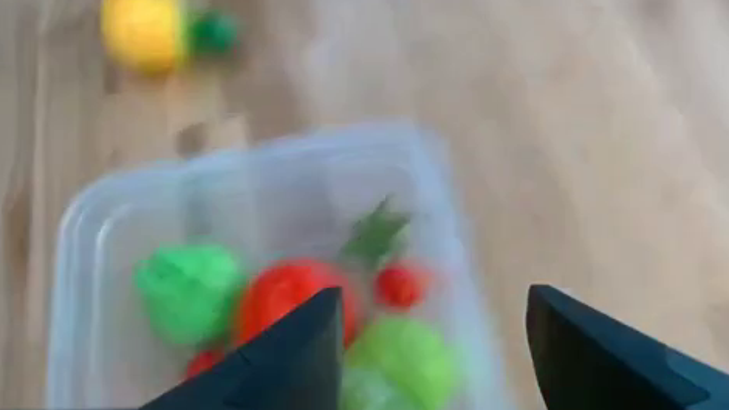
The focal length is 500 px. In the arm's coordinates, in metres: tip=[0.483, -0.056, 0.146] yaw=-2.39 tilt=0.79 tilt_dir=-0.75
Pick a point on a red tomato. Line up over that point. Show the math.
Red tomato: at (401, 280)
Spot straight below the gripper: (435, 376)
Gap right in the picture ≈ -0.016 m
Gap up in the picture ≈ 0.052 m
Picture right, in the arm's axes = (cos(yaw), sin(yaw)) = (cos(-2.39), sin(-2.39)) = (-0.731, -0.683)
Picture up, in the arm's axes = (-sin(yaw), cos(yaw)) = (0.683, -0.731)
Move = gap right * picture right + gap up * picture up = -0.016 * (-0.731, -0.683) + 0.052 * (0.683, -0.731) = (0.047, -0.027) m
New position = tip + move = (0.483, -0.056) + (0.047, -0.027) = (0.530, -0.083) m
Distance to move = sqrt(0.047^2 + (-0.027)^2) = 0.054 m
Lined up before moving (within 0.02 m)? 0.054 >= 0.02, so no
